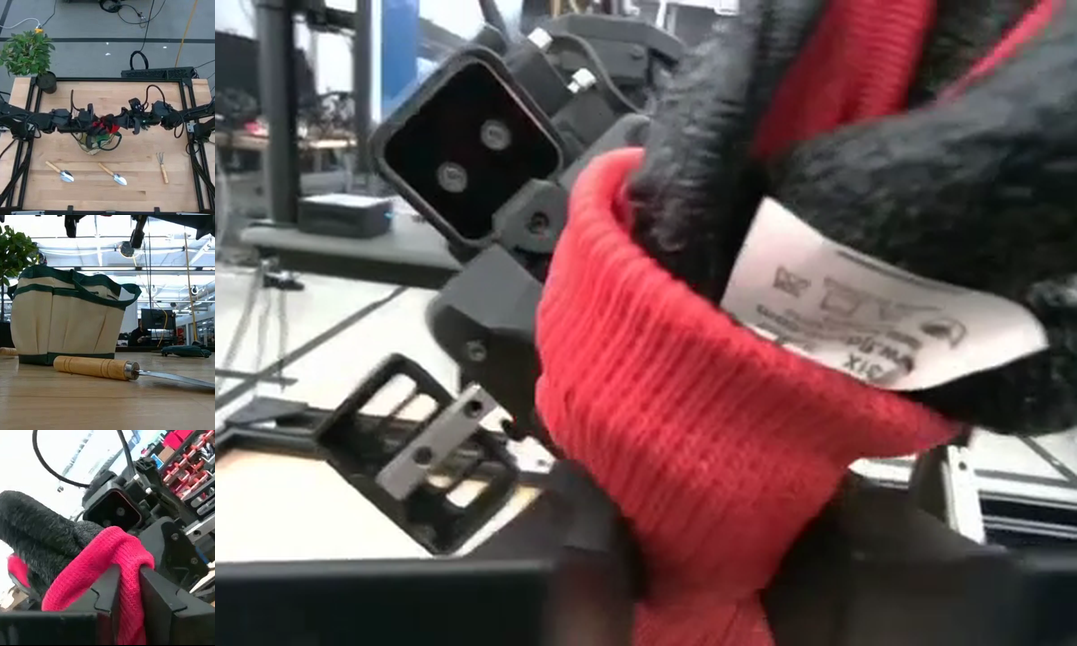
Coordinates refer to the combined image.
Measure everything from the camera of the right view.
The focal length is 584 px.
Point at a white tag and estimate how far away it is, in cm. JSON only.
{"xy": [856, 307], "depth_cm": 6.6}
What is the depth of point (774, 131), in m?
0.069
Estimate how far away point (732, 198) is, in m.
0.069
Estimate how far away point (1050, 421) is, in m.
0.072
